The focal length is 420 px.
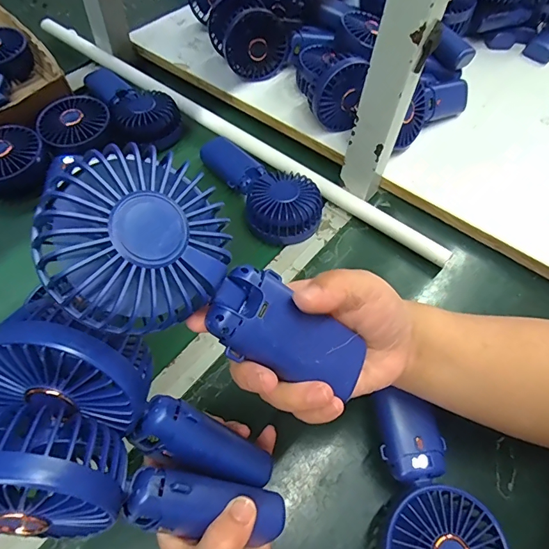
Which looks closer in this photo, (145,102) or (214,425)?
(214,425)

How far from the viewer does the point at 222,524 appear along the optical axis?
0.750ft

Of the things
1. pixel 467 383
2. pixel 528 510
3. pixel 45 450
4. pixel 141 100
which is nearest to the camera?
pixel 45 450

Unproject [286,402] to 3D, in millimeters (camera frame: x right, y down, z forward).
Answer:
(6, 68, 223)

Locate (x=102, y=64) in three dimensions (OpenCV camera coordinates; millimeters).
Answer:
(-252, -308, 617)

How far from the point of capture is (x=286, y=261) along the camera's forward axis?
0.467 metres

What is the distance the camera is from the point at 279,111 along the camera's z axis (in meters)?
0.572

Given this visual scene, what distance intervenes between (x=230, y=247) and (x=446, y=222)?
259 mm

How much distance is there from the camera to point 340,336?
240 mm

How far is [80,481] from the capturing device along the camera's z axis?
194 mm

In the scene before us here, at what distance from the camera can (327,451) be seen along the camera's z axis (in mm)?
362

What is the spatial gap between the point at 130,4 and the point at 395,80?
0.600m

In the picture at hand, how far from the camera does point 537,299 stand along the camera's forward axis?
1.528ft

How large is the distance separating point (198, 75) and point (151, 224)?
0.497m

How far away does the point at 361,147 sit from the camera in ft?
1.475

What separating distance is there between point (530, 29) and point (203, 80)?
1.770ft

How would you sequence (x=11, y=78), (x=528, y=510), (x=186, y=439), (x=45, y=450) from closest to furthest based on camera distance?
(x=45, y=450), (x=186, y=439), (x=528, y=510), (x=11, y=78)

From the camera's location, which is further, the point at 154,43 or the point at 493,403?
the point at 154,43

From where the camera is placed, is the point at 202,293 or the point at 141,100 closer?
the point at 202,293

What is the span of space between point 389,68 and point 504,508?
15.32 inches

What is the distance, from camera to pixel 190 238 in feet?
0.631

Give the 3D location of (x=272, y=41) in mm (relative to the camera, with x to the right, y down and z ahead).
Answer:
(-3, -315, 570)

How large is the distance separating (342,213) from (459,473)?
11.63 inches
